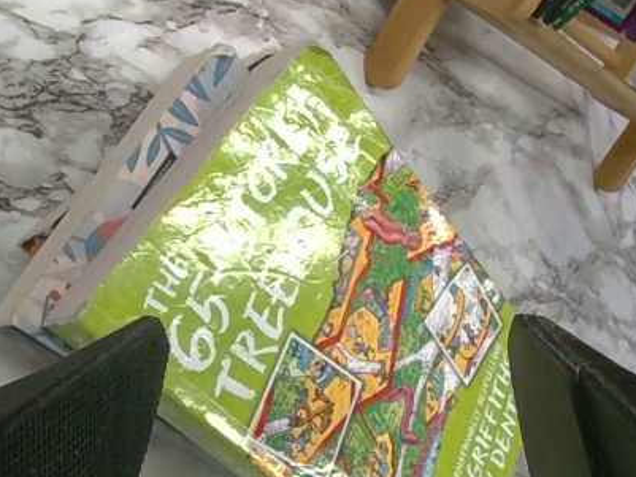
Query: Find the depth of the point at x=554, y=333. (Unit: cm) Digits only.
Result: 12.4
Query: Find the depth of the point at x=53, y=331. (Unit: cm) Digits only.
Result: 20.3
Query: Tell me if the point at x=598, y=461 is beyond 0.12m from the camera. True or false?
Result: False.
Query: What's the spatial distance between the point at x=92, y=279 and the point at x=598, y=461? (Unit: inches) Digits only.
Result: 6.0
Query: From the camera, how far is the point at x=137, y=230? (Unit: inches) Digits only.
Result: 8.3
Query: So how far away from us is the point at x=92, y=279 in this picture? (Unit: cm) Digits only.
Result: 20.3
